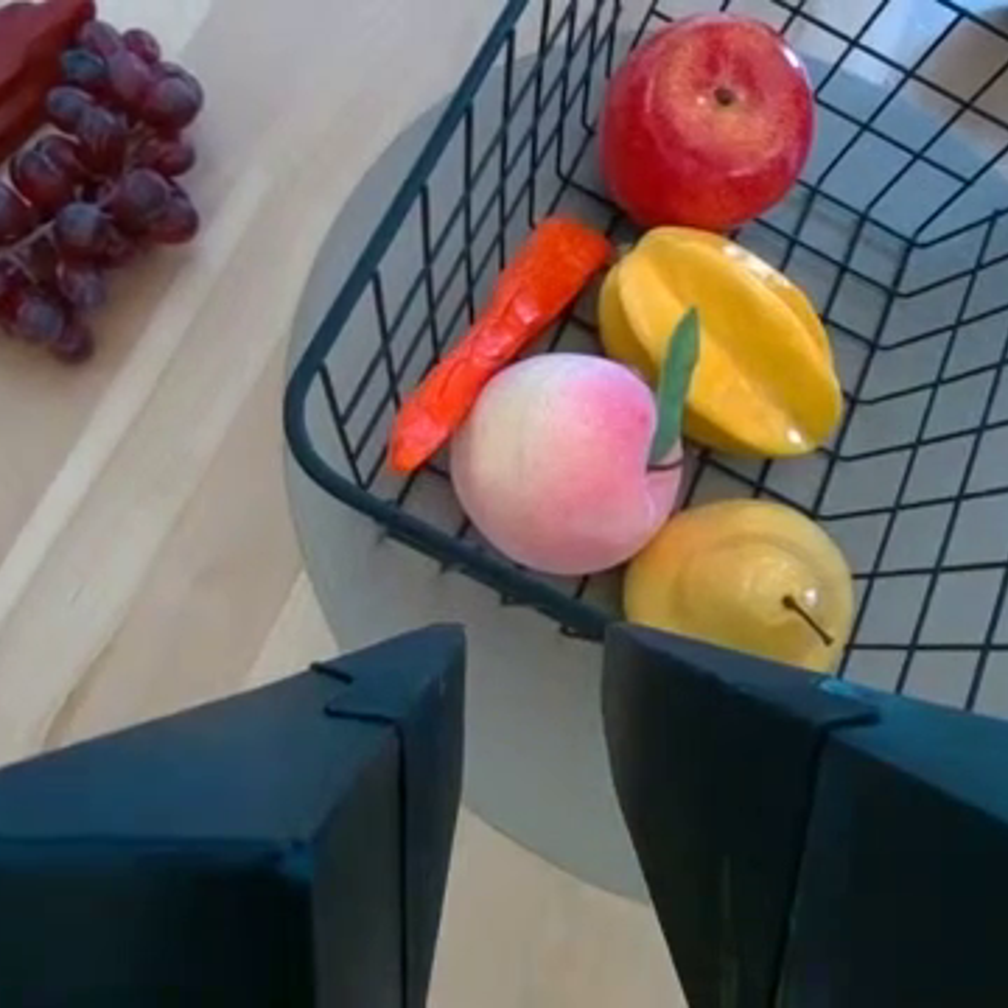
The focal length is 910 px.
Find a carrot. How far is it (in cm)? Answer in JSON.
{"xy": [497, 345], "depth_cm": 31.9}
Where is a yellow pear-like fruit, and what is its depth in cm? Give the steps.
Pixel: (743, 578)
Endpoints: (644, 547), (855, 604)
Apparent size = sqrt((855 - 644)^2 + (604 - 547)^2) = 219 px
Physical size ≈ 7.3 cm
Distance = focal length * physical size / apparent size = 910 * 7.3 / 219 = 30.3 cm
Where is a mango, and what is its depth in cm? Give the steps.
Pixel: (754, 337)
Endpoints: (631, 246), (824, 446)
Apparent size = sqrt((824 - 631)^2 + (446 - 246)^2) = 278 px
Physical size ≈ 10.4 cm
Distance = focal length * physical size / apparent size = 910 * 10.4 / 278 = 34.0 cm
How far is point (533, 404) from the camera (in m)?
0.290
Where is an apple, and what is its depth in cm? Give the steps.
Pixel: (707, 121)
Endpoints: (600, 123), (813, 123)
Apparent size = 813 - 600 = 213 px
Physical size ≈ 7.9 cm
Distance = focal length * physical size / apparent size = 910 * 7.9 / 213 = 33.8 cm
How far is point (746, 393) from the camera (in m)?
0.327
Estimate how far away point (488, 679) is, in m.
0.336
